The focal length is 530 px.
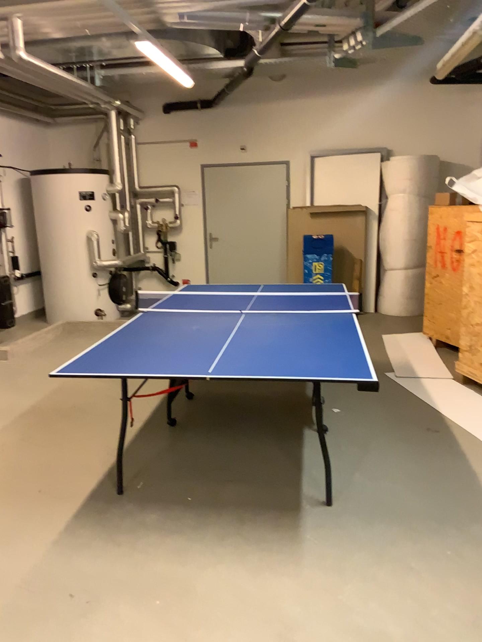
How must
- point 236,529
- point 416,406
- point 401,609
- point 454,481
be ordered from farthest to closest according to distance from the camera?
point 416,406 → point 454,481 → point 236,529 → point 401,609

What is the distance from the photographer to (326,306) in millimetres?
3691

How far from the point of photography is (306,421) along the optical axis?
3764 millimetres

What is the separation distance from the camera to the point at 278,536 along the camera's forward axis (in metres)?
2.46

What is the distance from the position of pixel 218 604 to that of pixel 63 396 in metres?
2.68

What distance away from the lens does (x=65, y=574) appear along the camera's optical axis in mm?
2252

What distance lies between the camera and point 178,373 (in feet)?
7.86

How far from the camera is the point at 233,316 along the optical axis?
11.5 feet

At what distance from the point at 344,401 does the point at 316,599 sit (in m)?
2.12

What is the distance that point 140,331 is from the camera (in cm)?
322

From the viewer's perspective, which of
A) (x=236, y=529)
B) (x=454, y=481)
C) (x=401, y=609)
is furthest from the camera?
(x=454, y=481)

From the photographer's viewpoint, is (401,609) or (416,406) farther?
(416,406)

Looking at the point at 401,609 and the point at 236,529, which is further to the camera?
the point at 236,529

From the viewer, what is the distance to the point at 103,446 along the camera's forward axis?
3.43 m

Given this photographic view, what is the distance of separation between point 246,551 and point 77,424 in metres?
1.87

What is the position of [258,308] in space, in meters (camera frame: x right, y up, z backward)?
(0.13, 0.04, -3.68)

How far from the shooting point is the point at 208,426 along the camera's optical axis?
3703mm

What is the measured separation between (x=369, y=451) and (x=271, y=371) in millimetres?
1221

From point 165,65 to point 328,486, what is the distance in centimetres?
386

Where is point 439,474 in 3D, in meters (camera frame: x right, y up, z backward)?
(1.11, -0.89, -2.96)

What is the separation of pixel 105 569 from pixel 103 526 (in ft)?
1.04

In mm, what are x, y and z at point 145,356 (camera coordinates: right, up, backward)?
(-478, -214, -2701)
